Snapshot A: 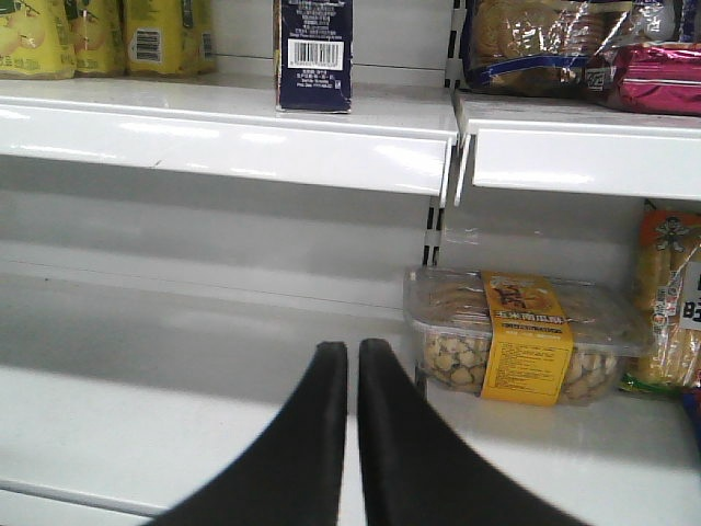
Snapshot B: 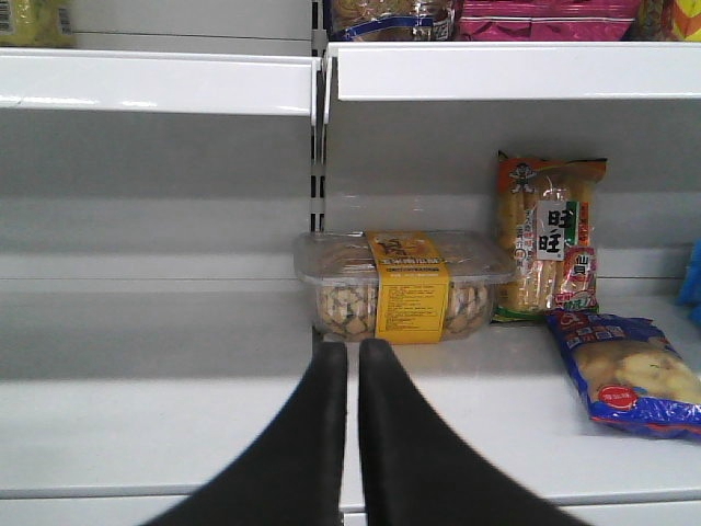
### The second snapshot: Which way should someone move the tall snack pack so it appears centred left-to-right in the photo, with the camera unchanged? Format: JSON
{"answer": "left"}

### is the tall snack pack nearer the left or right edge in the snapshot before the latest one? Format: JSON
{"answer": "left"}

